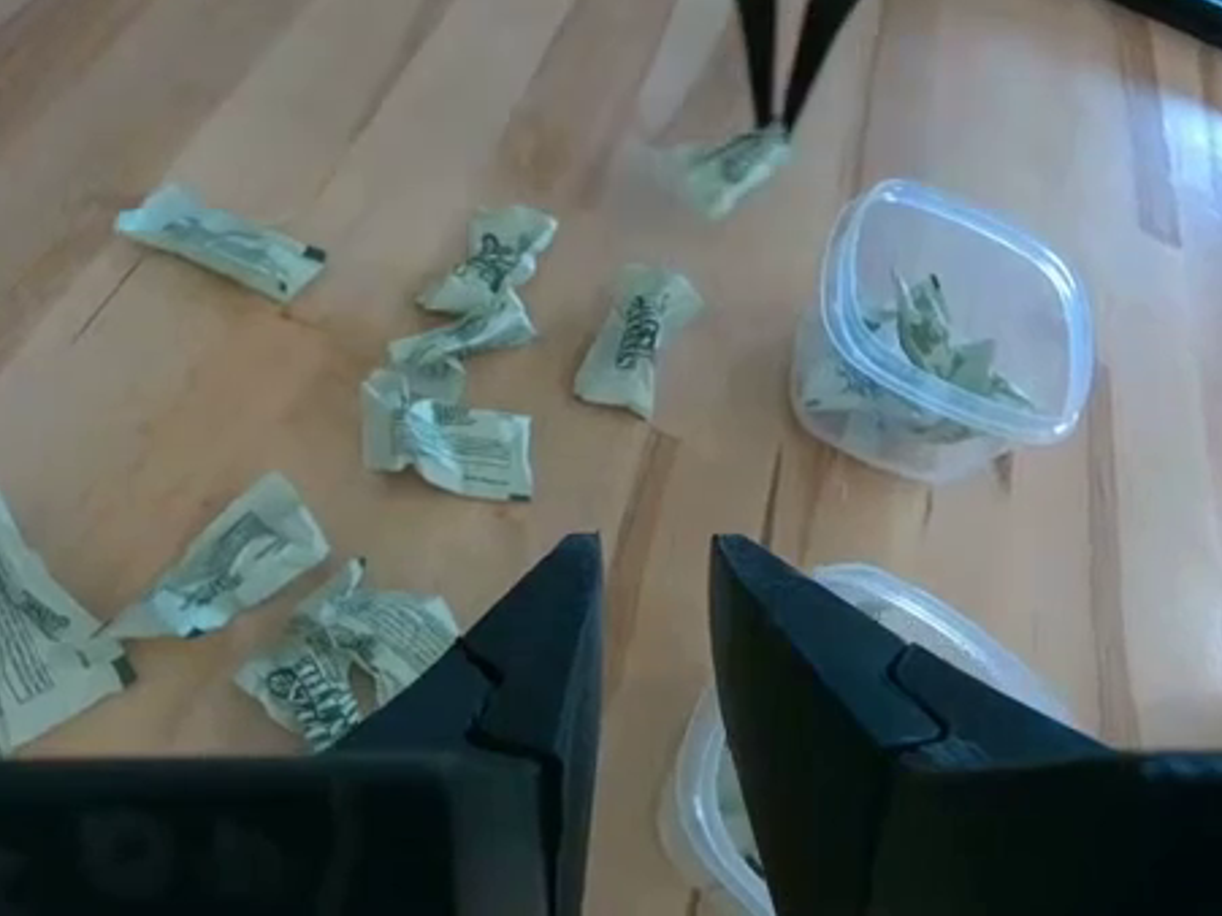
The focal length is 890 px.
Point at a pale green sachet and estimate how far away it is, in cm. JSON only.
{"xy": [256, 546], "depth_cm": 22.6}
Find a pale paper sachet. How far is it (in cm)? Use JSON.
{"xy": [44, 668], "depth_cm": 20.5}
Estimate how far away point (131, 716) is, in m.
0.21
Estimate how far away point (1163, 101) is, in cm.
48.0
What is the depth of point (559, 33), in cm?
37.4
